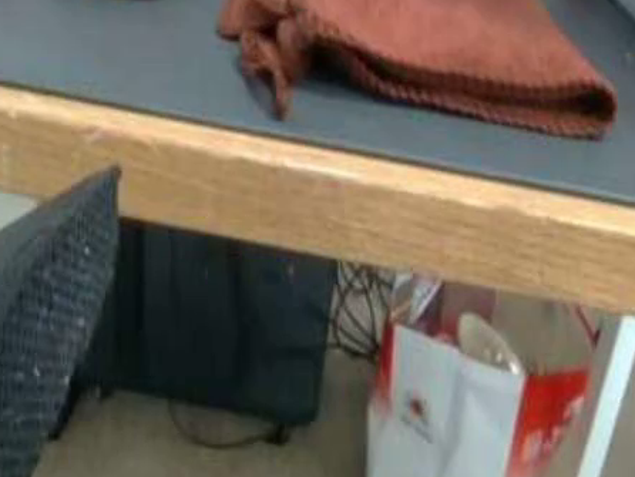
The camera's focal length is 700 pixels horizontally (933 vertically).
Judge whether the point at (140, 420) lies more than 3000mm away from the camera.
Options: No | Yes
No
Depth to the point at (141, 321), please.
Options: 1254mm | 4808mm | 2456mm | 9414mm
1254mm
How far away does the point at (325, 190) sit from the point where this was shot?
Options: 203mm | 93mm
203mm
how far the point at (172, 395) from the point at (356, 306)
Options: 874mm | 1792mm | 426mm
426mm
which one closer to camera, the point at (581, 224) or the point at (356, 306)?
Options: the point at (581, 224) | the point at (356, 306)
the point at (581, 224)
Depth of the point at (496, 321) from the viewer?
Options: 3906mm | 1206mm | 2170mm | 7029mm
1206mm
